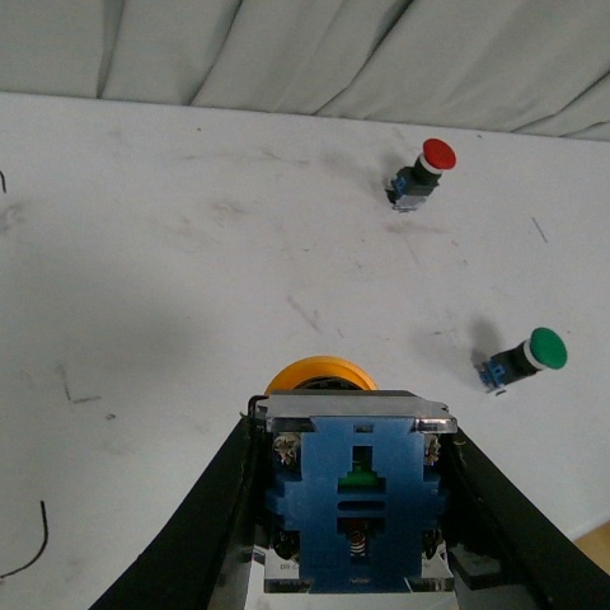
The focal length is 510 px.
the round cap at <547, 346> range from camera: 16.8 inches
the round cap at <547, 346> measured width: 1.5 inches
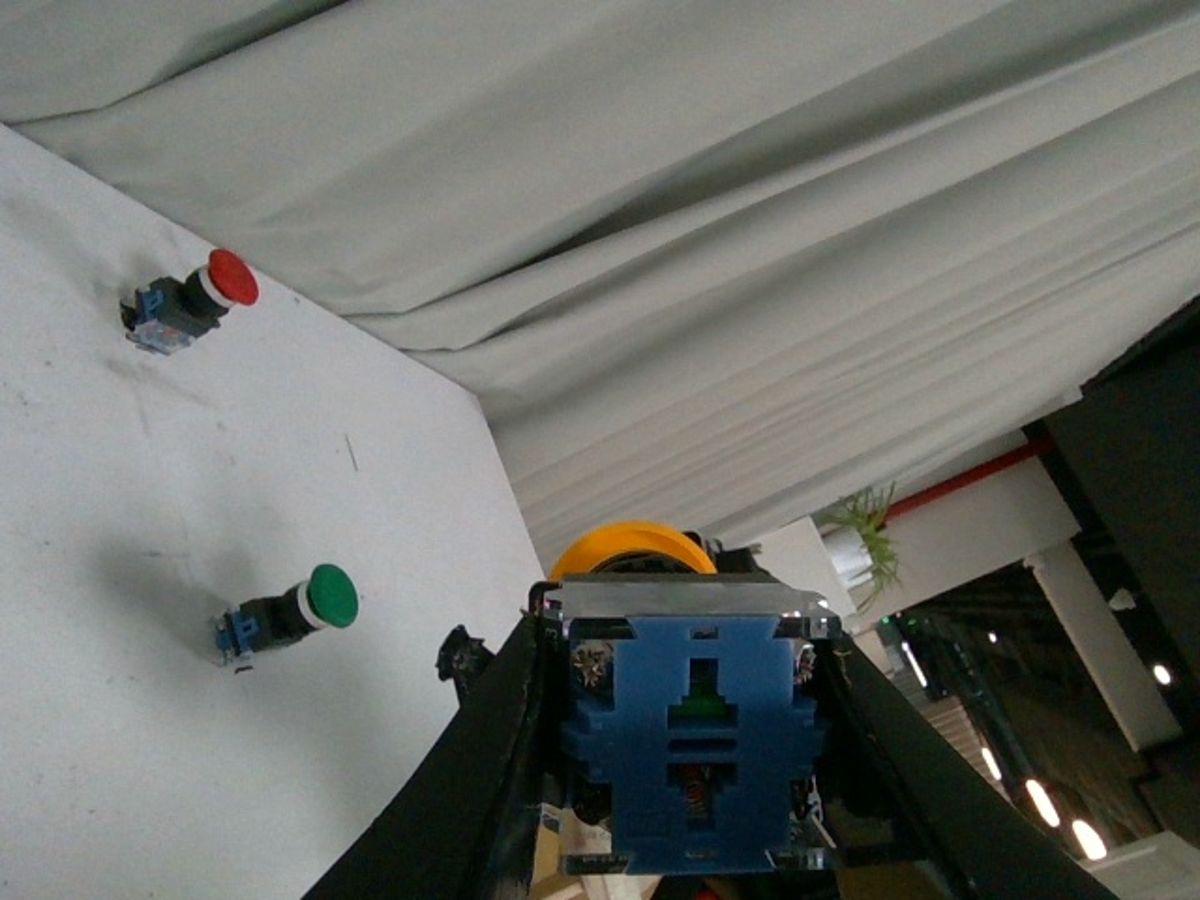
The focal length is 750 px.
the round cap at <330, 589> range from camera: 16.4 inches
